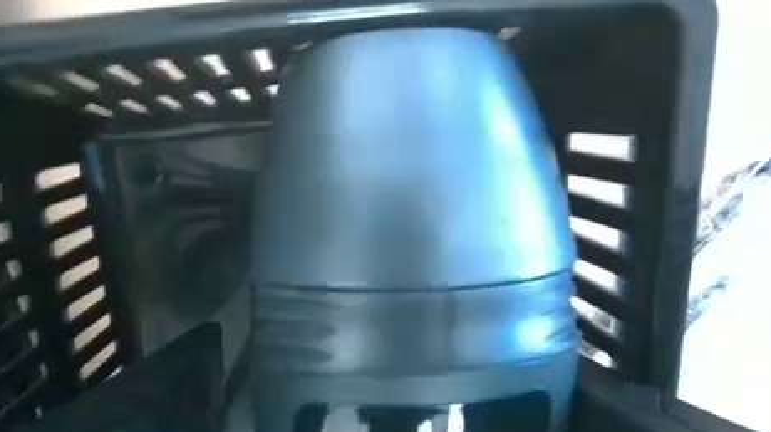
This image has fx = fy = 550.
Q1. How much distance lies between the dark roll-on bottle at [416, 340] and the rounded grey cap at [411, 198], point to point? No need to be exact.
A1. 2 centimetres.

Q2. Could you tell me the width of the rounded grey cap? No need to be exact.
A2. 4 centimetres.

